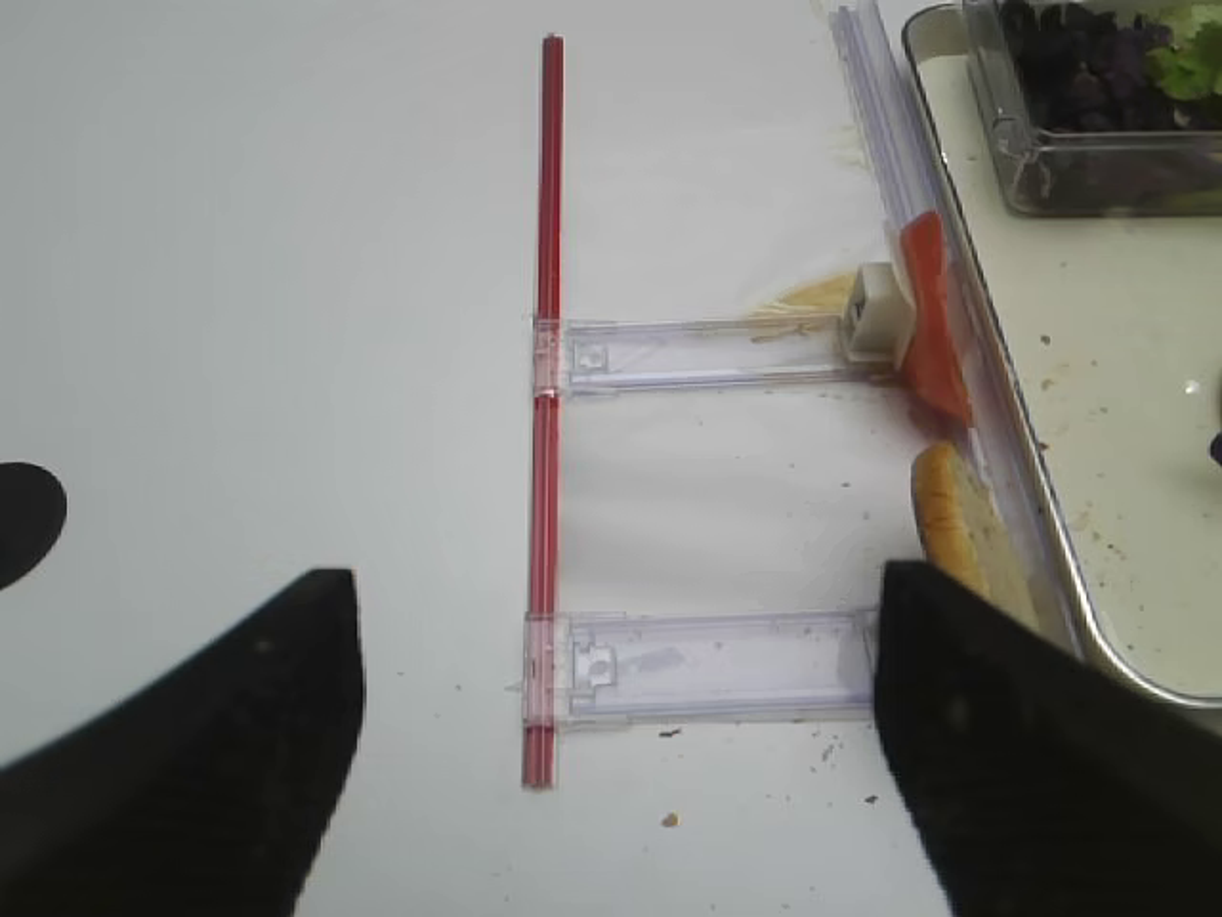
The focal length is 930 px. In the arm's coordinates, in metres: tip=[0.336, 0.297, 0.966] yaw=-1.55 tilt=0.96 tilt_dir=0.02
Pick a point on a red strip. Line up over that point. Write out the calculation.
Red strip: at (548, 402)
Going straight down, the gripper lands at: (616, 865)
Gap right in the image ≈ -0.025 m
Gap up in the image ≈ 0.170 m
Image right, in the arm's axes = (cos(yaw), sin(yaw)) = (cos(-1.55), sin(-1.55)) = (0.021, -1.000)
Image up, in the arm's axes = (-sin(yaw), cos(yaw)) = (1.000, 0.021)
Move = gap right · image right + gap up · image up = -0.025 · (0.021, -1.000) + 0.170 · (1.000, 0.021) = (0.169, 0.029) m
New position = tip + move = (0.336, 0.297) + (0.169, 0.029) = (0.505, 0.326) m
Distance to move = √(0.169² + 0.029²) = 0.171 m
Lined up to begin with (within 0.02 m)? 0.171 ≥ 0.02, so no
